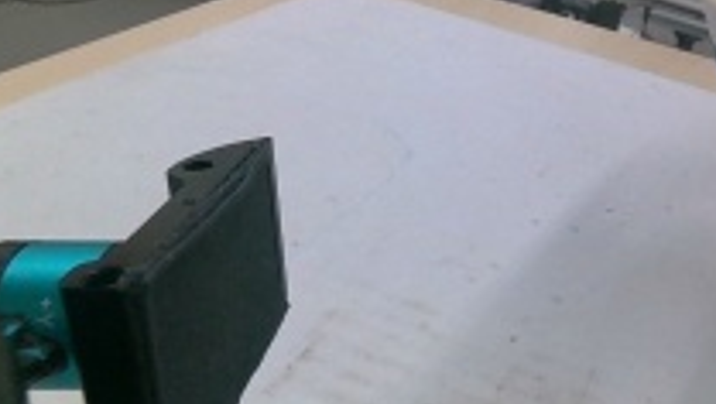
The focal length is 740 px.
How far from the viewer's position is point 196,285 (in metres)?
0.079

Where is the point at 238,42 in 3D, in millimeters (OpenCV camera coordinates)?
(-79, -108, 517)

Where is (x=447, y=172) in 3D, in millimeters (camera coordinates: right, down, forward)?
(47, -16, 389)

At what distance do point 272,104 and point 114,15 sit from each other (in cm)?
184.0

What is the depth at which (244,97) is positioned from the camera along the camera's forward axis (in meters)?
0.451

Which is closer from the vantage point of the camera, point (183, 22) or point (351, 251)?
point (351, 251)

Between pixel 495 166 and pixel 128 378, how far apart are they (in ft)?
1.114

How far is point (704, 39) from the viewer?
214.2 cm

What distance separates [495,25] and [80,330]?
55.0cm

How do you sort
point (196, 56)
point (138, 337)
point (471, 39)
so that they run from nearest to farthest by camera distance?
point (138, 337)
point (196, 56)
point (471, 39)

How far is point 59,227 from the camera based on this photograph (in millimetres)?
343

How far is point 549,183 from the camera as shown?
384 millimetres

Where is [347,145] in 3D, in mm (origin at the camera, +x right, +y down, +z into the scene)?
(-4, -31, 408)

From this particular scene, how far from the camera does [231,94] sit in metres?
0.453

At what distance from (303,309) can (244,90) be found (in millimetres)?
195

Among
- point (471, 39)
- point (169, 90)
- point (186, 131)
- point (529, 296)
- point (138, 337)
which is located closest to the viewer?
point (138, 337)

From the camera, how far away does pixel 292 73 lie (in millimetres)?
481

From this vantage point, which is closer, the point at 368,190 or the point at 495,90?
the point at 368,190

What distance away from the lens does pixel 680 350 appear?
284 millimetres

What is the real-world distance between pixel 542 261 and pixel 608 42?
0.303m

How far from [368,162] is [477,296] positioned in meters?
0.114

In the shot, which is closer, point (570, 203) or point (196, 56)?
point (570, 203)

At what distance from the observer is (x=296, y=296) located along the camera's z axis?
309 millimetres
